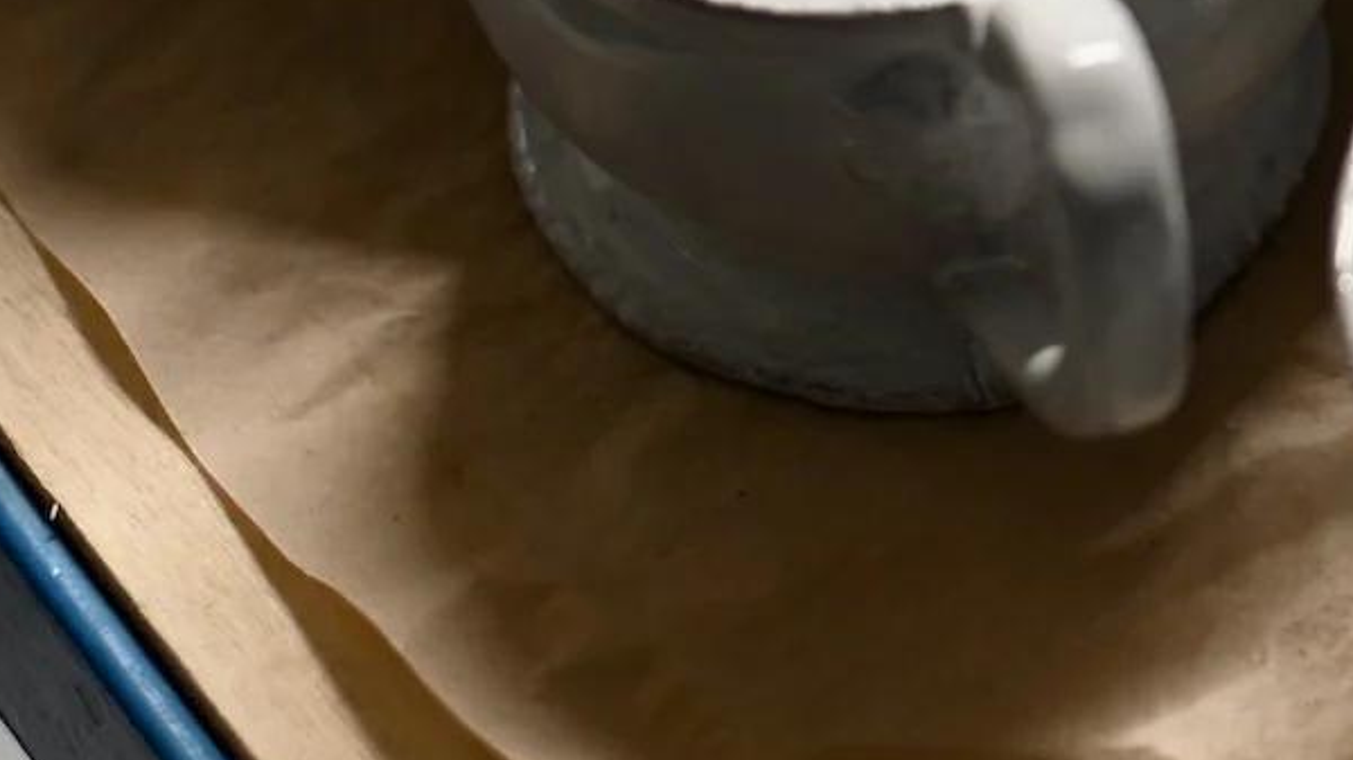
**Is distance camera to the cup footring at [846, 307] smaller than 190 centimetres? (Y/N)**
Y

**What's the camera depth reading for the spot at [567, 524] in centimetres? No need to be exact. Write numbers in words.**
eighty-seven centimetres

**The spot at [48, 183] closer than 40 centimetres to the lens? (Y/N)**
N

